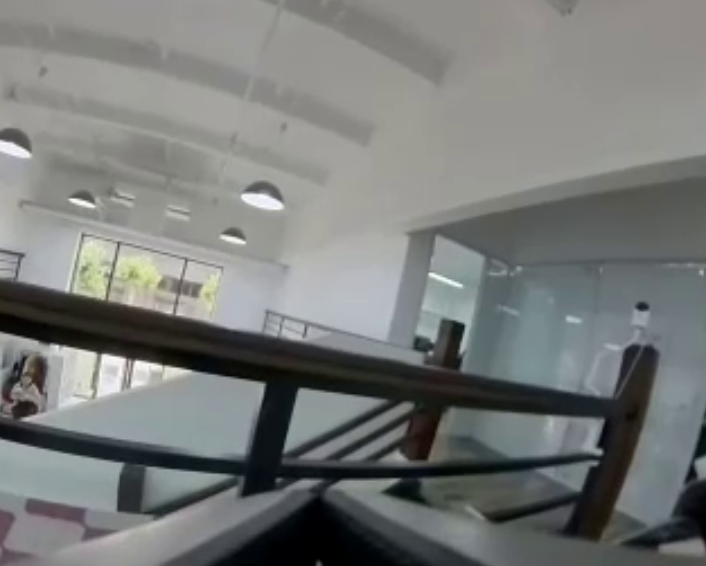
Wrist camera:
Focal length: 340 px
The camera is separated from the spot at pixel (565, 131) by 1.90 m.
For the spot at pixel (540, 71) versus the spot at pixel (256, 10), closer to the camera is the spot at pixel (540, 71).
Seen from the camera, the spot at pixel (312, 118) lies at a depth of 3.92 m.
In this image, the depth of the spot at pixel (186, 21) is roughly 2.68 m.
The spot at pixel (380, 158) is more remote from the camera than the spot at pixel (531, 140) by 1.85 m.
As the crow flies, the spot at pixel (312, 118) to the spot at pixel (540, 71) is 2.58 m.
